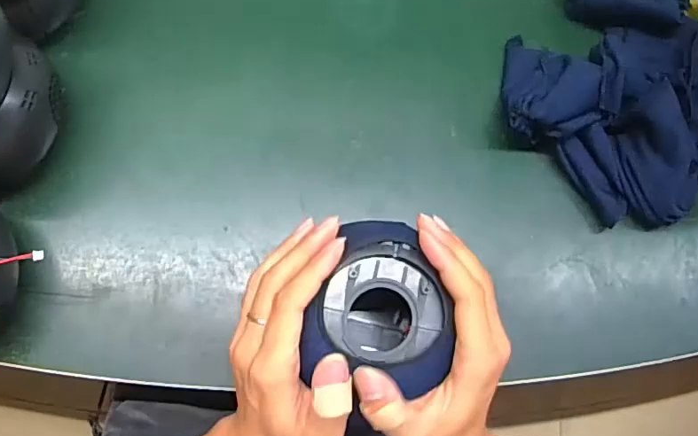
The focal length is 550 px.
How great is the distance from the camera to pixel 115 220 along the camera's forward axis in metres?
0.41

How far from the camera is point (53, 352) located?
1.245 feet

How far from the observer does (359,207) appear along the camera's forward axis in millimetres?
433

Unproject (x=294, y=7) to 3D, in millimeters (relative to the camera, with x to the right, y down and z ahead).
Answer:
(-46, -194, 477)

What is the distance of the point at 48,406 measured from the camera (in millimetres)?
1075

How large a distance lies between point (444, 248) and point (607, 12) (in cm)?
33.2

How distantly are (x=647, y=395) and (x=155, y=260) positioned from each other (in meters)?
1.53

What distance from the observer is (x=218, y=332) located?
400mm

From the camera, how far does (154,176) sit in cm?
42.0

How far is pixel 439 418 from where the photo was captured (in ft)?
1.01

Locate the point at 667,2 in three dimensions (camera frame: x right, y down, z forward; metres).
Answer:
(0.331, -0.200, 0.449)

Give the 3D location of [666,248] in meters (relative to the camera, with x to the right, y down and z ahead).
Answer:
(0.307, 0.036, 0.458)

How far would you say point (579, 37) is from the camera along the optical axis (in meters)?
0.50

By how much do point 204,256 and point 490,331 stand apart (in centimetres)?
22.0

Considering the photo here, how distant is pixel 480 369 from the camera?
0.31 metres
